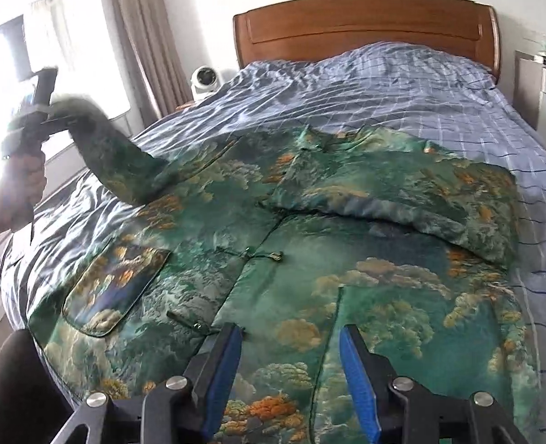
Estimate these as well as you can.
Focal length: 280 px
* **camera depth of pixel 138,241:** 349 mm
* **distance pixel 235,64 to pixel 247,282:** 2281 mm
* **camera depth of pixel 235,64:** 2053 mm
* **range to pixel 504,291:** 177 mm
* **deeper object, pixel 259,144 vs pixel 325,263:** pixel 259,144
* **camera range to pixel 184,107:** 1962 mm
